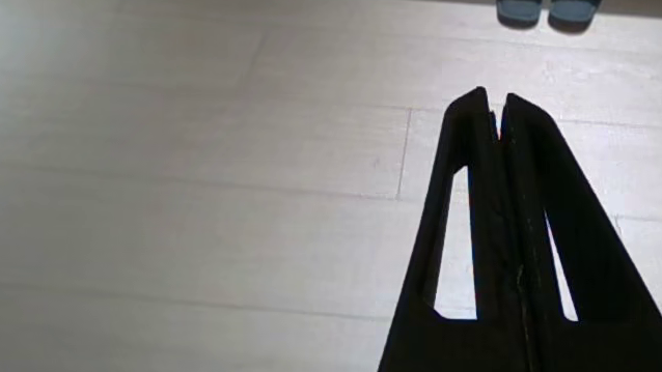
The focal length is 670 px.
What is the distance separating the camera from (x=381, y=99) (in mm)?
1100

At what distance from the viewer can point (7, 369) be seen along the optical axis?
2.738ft

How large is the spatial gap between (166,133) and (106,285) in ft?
0.895

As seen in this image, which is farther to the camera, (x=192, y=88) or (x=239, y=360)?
(x=192, y=88)

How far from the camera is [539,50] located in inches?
45.81

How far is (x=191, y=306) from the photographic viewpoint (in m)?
0.870

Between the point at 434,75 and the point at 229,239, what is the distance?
45.0 cm

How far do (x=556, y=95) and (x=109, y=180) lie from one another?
704mm

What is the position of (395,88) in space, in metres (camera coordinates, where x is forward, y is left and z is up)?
(1.118, -0.110, 0.165)

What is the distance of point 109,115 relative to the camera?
3.667 feet

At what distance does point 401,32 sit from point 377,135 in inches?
10.75

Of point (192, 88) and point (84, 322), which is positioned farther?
point (192, 88)

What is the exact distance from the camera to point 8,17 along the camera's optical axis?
4.300ft

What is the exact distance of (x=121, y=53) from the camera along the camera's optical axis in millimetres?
1223

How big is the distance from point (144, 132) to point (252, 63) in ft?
0.714

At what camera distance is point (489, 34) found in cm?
119.9

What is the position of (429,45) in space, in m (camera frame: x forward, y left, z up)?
(1.190, -0.178, 0.257)

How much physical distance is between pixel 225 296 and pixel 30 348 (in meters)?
0.220

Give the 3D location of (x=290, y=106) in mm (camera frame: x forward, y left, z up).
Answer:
(1103, 63, 131)

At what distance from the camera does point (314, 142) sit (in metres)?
1.044
